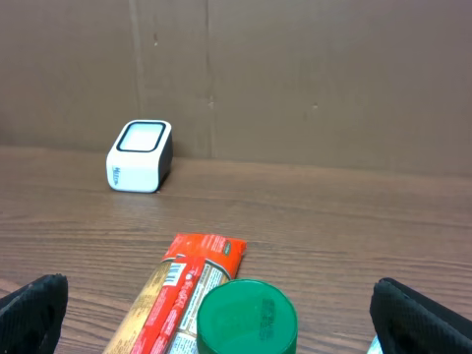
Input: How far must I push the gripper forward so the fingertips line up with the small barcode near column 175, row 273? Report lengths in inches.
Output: Looks like 6.3 in.
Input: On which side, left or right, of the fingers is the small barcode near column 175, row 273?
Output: From what I can see, left.
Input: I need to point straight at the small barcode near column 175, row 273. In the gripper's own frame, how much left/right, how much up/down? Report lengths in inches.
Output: Move the gripper 1.7 in left and 5.3 in down.
